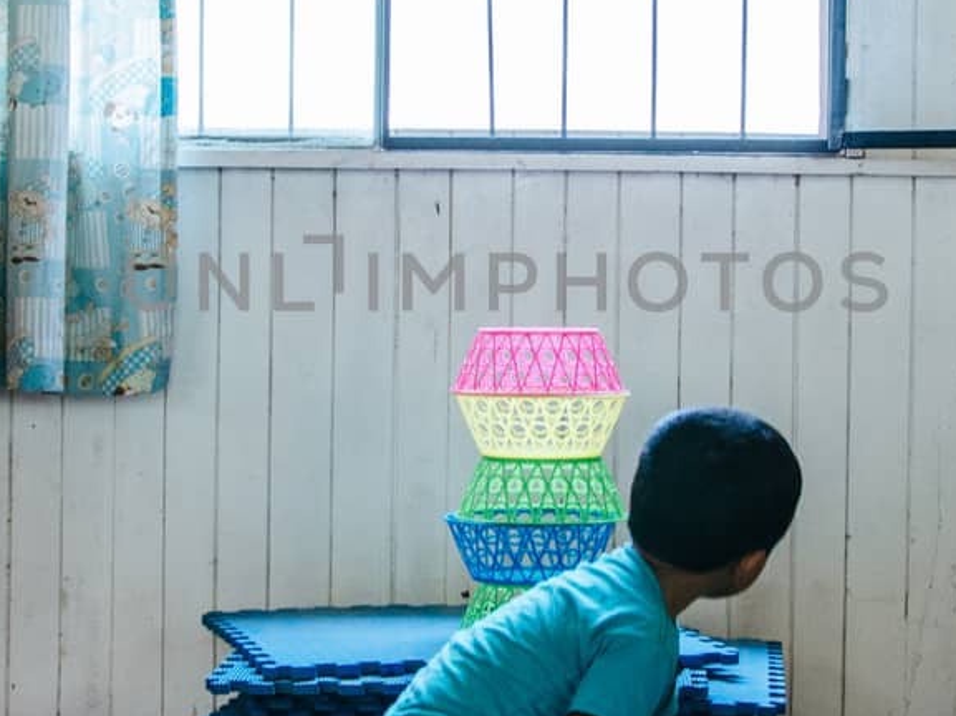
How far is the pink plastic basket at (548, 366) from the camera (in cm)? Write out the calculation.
Opposite edges: (452, 386), (624, 386)
Actual size ~ 31.6 cm
Size in the image = 624 - 452 = 172 px
Focal length ~ 1880 px
Depth = focal length * actual size / size in the image = 1880 * 31.6 / 172 = 345.4 cm
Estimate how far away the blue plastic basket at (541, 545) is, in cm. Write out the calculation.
Opposite edges: (447, 524), (614, 534)
Actual size ~ 29.9 cm
Size in the image = sqrt((614 - 447)**2 + (534 - 524)**2) = 167 px
Depth = focal length * actual size / size in the image = 1880 * 29.9 / 167 = 336.6 cm
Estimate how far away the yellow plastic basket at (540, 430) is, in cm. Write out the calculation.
Opposite edges: (455, 402), (625, 401)
Actual size ~ 31.0 cm
Size in the image = sqrt((625 - 455)**2 + (402 - 401)**2) = 170 px
Depth = focal length * actual size / size in the image = 1880 * 31.0 / 170 = 342.8 cm
